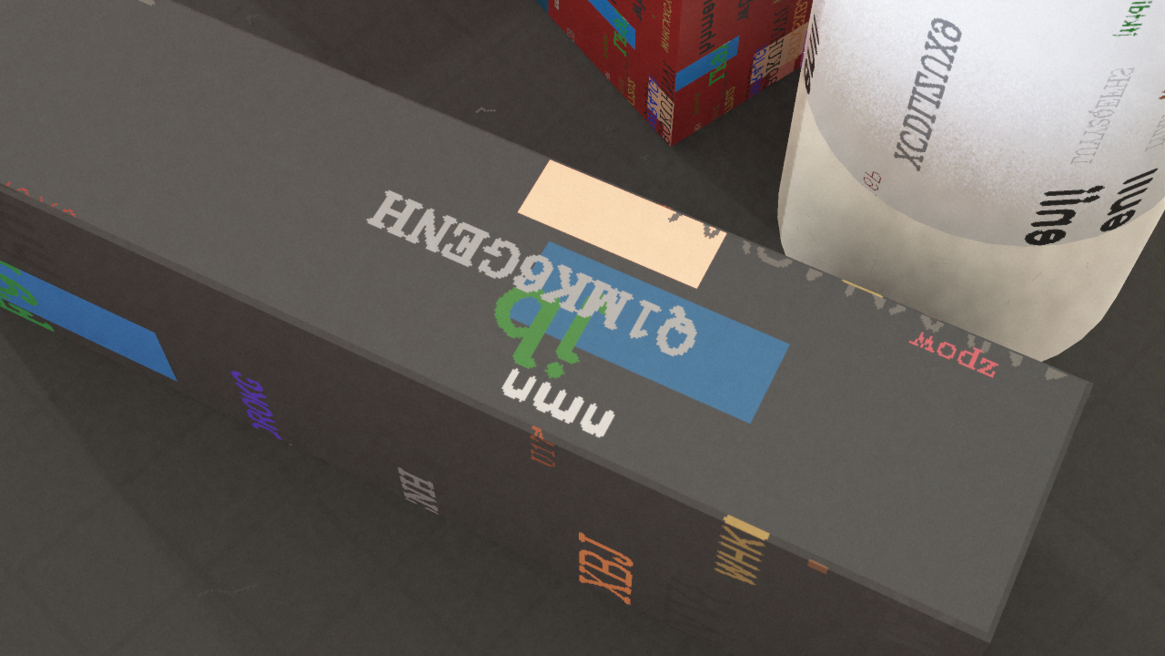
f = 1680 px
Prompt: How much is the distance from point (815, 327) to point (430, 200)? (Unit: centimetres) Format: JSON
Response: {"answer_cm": 5.6}

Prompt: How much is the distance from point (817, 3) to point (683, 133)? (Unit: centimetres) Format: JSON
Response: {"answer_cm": 5.9}

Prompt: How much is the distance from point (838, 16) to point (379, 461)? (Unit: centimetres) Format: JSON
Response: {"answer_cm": 9.4}

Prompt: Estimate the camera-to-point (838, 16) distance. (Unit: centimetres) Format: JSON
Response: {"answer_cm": 22.8}

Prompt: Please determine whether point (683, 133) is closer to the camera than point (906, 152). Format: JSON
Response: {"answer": false}

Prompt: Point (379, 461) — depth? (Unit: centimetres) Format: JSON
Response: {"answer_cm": 25.5}

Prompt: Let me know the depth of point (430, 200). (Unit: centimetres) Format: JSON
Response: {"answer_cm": 23.4}

